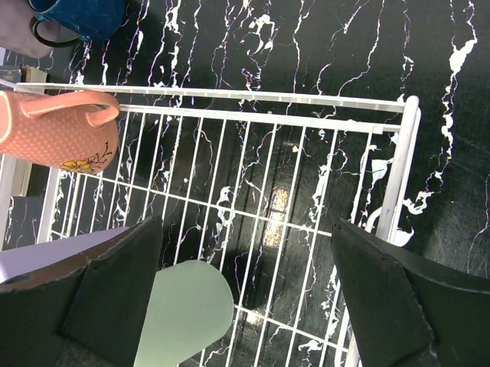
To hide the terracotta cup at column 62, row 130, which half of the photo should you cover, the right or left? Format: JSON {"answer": "left"}
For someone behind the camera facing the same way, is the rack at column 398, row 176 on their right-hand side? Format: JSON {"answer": "yes"}
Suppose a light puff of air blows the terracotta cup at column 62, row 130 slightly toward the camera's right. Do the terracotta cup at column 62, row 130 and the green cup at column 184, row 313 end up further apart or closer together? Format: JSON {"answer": "closer together"}
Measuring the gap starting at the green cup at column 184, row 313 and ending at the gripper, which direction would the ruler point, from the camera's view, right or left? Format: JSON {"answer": "right"}
